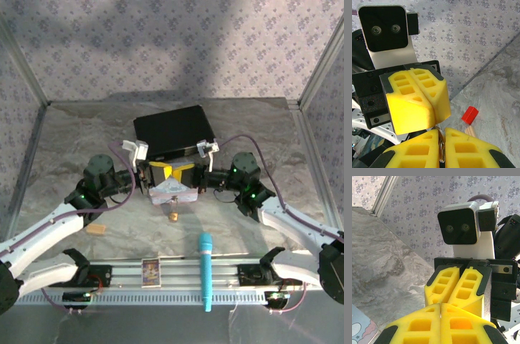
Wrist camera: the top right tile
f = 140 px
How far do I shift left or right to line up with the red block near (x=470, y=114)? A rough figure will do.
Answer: Roughly 11cm to the right.
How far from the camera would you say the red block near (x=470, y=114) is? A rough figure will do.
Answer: It's 49cm away.
